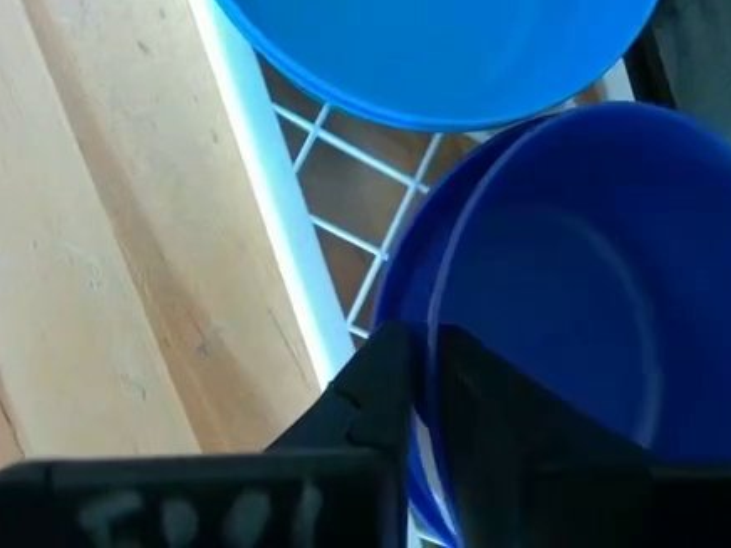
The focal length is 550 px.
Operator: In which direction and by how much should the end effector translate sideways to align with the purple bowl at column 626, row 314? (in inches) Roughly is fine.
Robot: 2 inches to the right
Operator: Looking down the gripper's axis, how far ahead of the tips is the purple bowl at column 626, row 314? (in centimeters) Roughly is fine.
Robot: ~4 centimeters
